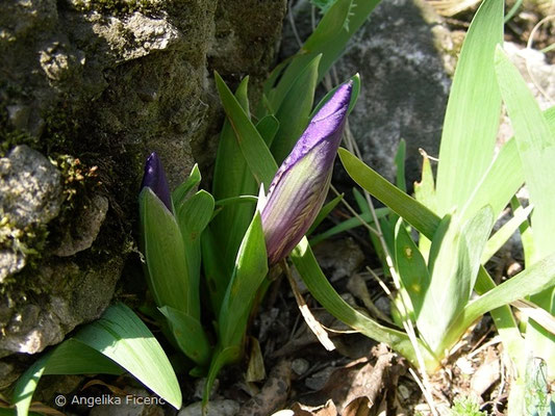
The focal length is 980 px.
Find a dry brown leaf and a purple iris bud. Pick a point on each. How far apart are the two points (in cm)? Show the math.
Dry brown leaf: pixel (309, 316), depth ≈ 34.7 cm
Purple iris bud: pixel (304, 177), depth ≈ 30.7 cm
Difference across the image ≈ 4.8 cm
Depth difference = 34.7 - 30.7 = 4.0 cm
Total distance = √(difference across the image² + depth difference²) = √(4.8² + 4.0²) = 6.2 cm
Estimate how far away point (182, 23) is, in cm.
32.0
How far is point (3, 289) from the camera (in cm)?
28.5
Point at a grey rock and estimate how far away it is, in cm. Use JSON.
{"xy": [84, 228], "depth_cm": 29.9}
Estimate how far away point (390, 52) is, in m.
0.441
